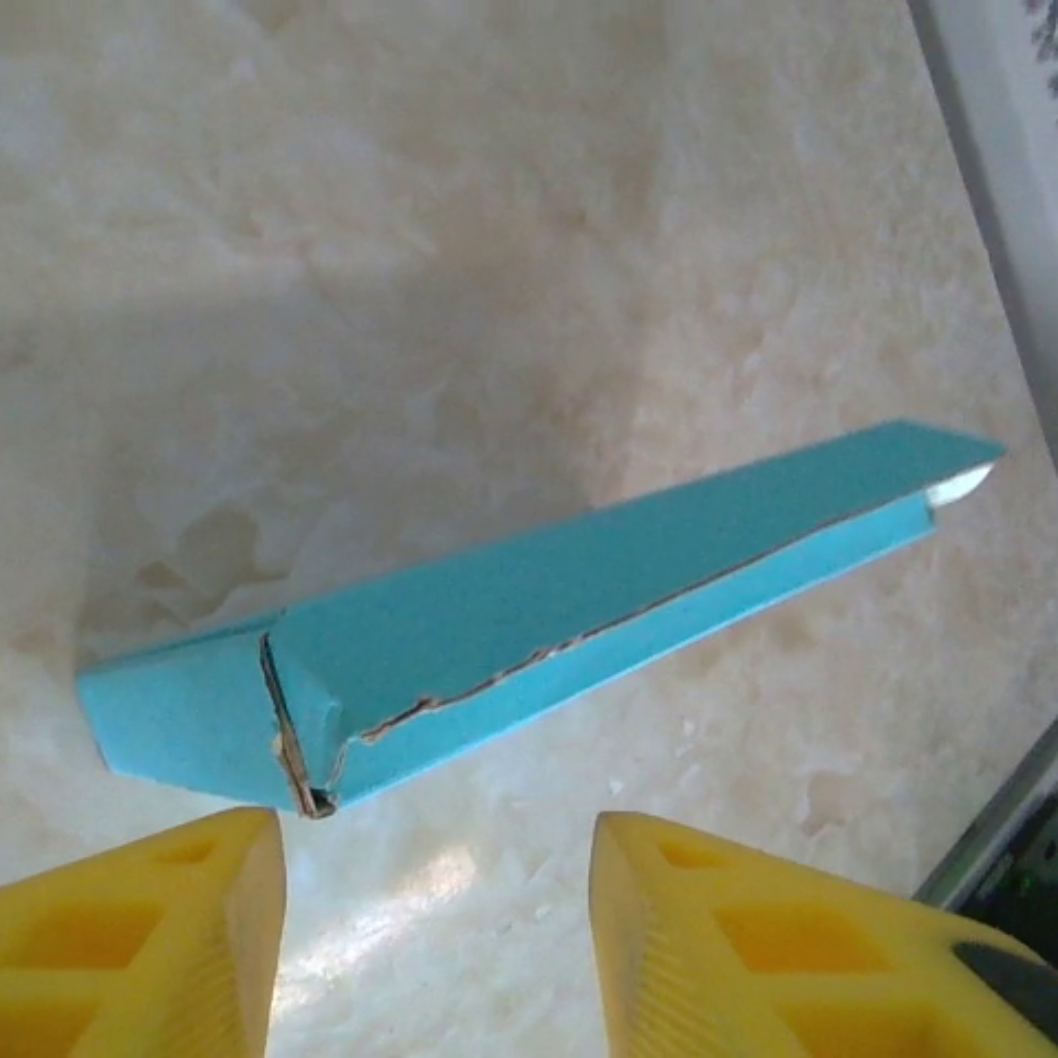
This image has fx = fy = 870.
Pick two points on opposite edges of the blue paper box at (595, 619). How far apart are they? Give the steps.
Physical size ≈ 22.0 cm
Opposite edges: (114, 770), (931, 515)
Apparent size = √((931 − 114)² + (770 − 515)²) = 856 px
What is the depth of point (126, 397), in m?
0.25
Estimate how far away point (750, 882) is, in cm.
7.3
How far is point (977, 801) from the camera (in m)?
0.47
